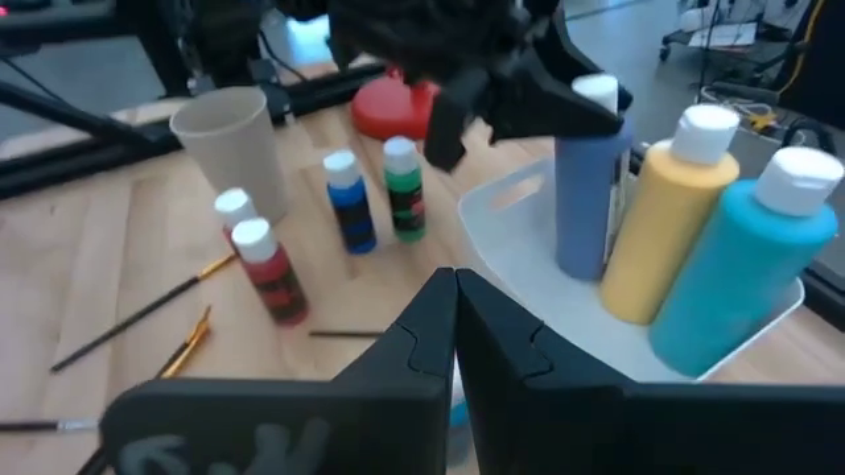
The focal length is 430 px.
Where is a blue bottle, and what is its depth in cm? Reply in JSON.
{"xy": [770, 228], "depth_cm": 20.7}
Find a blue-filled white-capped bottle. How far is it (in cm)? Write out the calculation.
Pixel: (347, 190)
Opposite edges: (332, 206), (366, 198)
Span in pixels = sqrt((366 - 332)^2 + (206 - 198)^2) = 35 px
Real span: about 3.0 cm
Distance = focal length * real span / span in pixels = 430 * 3.0 / 35 = 36.9 cm
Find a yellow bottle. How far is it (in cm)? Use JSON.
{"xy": [691, 166], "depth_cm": 24.2}
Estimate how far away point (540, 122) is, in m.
0.267
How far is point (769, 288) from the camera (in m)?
0.225
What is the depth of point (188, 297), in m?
0.395
